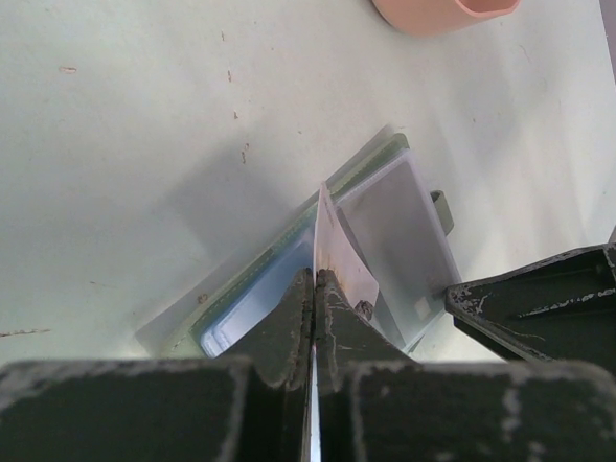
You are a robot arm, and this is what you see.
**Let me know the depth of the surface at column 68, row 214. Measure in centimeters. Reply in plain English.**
13.8cm or so.

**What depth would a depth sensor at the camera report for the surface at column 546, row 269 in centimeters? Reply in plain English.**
Its depth is about 21.2cm.

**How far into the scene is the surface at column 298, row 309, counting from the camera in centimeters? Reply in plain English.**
It's about 10.6cm away.

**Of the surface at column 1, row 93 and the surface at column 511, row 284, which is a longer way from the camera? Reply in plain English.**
Farther: the surface at column 511, row 284

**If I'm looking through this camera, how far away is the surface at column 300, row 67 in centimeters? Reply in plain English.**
Maybe 19.6cm.

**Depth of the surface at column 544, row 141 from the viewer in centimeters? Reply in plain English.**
The depth is 36.1cm.

